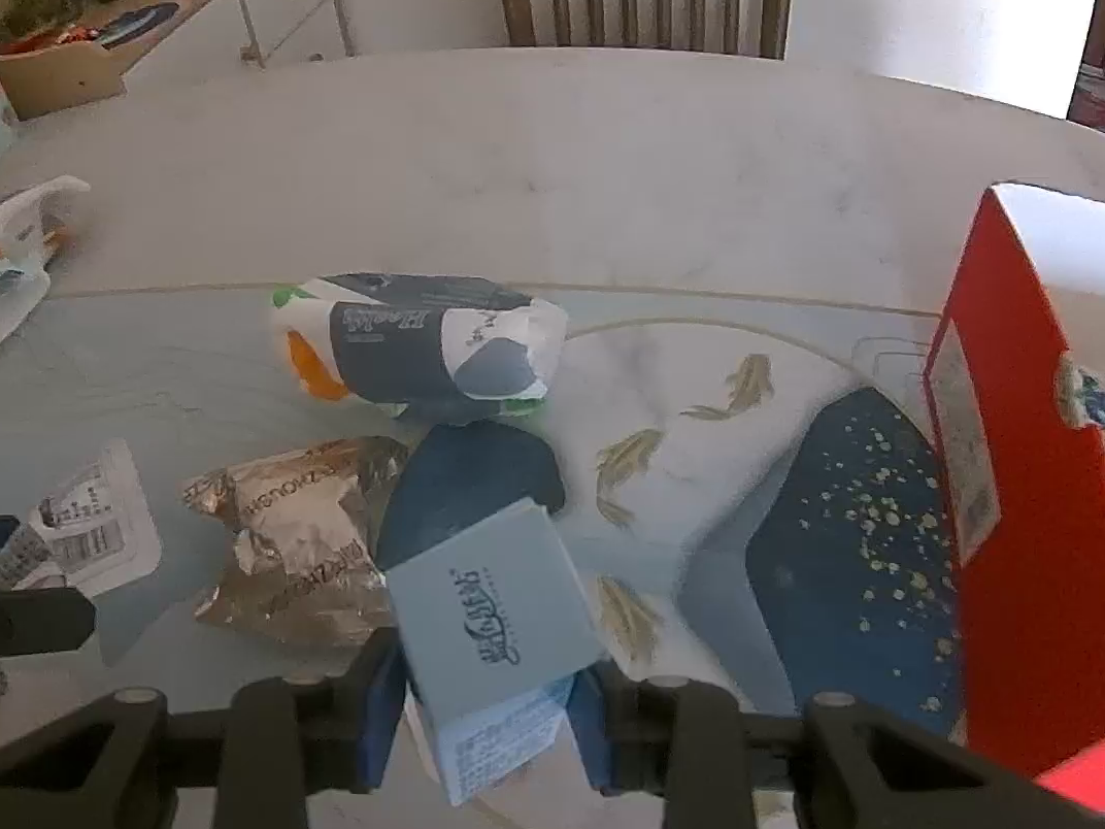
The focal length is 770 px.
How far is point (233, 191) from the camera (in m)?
0.485
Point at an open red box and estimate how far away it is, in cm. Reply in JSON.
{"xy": [1042, 506], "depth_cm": 19.2}
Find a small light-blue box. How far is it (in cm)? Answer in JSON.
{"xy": [496, 620], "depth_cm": 11.7}
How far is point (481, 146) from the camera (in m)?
0.473
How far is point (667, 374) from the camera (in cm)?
33.7
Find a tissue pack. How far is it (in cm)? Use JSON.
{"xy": [424, 352], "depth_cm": 27.6}
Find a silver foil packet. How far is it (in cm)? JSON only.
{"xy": [300, 548], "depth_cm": 25.7}
